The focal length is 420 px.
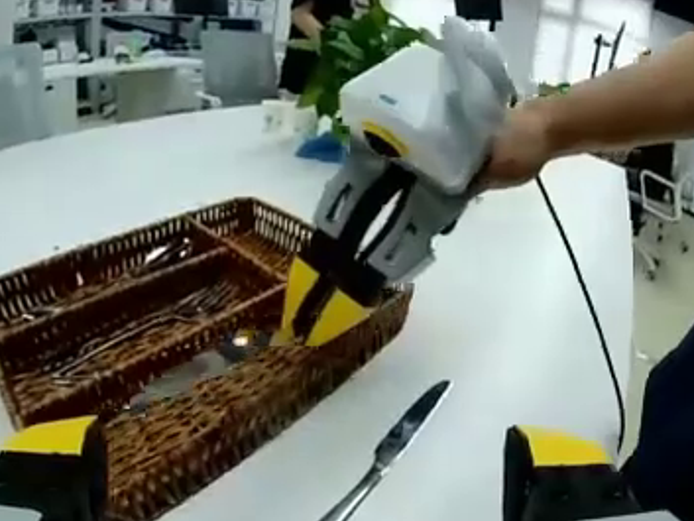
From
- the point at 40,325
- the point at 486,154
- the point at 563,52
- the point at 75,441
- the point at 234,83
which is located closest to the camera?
the point at 75,441

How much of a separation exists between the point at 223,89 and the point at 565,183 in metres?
1.692

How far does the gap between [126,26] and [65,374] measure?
4503mm

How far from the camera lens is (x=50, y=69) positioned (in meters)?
1.989

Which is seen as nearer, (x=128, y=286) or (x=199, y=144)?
(x=128, y=286)

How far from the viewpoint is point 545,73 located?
13.970 feet

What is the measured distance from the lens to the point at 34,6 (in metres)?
2.494

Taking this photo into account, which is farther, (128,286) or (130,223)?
(130,223)

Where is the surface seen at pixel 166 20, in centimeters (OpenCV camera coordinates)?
(-192.0, -257.2, 362.0)

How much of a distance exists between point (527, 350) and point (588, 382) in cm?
7.7

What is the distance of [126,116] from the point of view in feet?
8.830

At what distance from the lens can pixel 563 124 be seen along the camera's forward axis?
22.5 cm

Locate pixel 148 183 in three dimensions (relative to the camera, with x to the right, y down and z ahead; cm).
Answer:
(-32.5, -12.3, 61.8)

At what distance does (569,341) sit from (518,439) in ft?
1.266

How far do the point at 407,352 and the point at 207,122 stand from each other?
87.5 cm

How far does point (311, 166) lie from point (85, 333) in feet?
1.907

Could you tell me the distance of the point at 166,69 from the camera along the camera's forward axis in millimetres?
2462

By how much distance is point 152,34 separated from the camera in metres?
3.595

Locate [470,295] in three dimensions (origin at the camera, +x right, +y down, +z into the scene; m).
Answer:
(0.147, 0.043, 0.478)

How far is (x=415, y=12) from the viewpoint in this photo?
452.9 centimetres

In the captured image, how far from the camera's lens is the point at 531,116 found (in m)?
0.229

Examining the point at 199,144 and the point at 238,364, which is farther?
the point at 199,144

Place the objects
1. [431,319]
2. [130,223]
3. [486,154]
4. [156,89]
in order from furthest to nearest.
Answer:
[156,89], [130,223], [431,319], [486,154]
